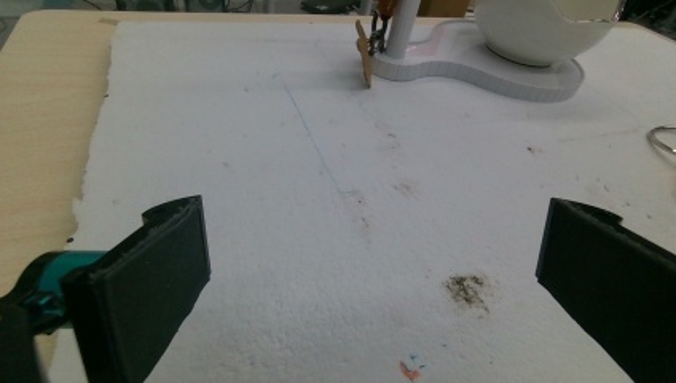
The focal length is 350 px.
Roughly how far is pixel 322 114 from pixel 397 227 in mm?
115

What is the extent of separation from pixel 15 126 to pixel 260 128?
0.554ft

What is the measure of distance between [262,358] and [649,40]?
2.412 feet

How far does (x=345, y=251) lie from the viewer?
0.600ft

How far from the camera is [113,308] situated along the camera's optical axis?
0.053 meters

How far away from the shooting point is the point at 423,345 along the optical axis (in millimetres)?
154

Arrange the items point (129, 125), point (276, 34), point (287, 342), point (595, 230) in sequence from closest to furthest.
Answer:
point (595, 230)
point (287, 342)
point (129, 125)
point (276, 34)

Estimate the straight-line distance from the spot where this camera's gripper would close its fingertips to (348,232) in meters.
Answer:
0.080

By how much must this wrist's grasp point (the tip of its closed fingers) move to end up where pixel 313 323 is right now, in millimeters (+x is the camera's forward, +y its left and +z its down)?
(41, 21, 51)

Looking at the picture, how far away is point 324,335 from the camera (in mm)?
151

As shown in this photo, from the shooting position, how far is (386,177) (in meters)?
0.228

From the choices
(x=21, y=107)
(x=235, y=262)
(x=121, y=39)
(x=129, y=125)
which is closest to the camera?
(x=235, y=262)

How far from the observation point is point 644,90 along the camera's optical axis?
1.316ft

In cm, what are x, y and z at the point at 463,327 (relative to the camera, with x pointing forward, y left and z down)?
(16.3, -5.9, 6.4)

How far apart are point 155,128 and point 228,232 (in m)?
0.102

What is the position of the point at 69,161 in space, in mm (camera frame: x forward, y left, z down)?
(222, 174, -19)

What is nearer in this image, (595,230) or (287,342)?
(595,230)

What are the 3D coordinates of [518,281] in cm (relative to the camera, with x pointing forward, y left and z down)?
(18.6, -9.7, 4.9)

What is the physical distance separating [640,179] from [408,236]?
0.214 m

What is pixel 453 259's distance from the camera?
0.623ft

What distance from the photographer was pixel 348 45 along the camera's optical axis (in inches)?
14.36

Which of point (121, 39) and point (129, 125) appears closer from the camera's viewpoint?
point (129, 125)

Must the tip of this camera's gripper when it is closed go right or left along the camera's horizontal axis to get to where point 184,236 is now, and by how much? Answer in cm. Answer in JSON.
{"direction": "left", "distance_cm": 4.3}

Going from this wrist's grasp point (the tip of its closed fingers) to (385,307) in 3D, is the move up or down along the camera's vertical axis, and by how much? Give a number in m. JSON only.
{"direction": "down", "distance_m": 0.047}

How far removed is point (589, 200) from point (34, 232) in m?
0.346

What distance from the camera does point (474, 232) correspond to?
0.676 ft
